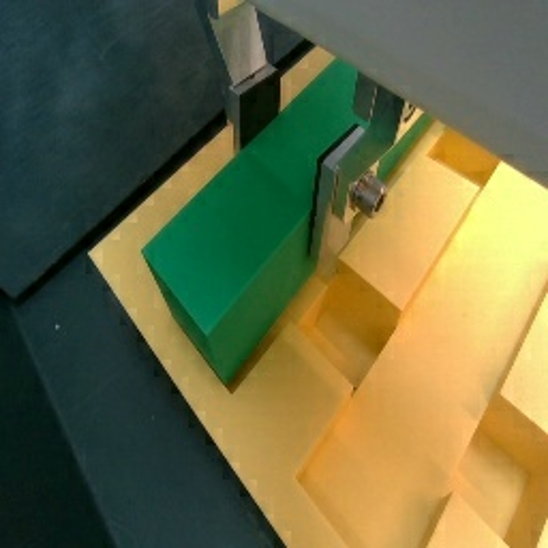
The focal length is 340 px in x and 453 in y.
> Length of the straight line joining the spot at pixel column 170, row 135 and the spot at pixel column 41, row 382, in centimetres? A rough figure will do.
16cm
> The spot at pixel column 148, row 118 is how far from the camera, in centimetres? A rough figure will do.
26cm
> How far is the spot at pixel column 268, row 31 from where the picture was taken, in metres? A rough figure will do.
0.31m
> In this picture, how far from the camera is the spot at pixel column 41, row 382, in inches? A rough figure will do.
8in
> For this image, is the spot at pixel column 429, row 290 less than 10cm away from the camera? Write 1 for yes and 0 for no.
0
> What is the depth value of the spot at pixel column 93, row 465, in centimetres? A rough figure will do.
18cm
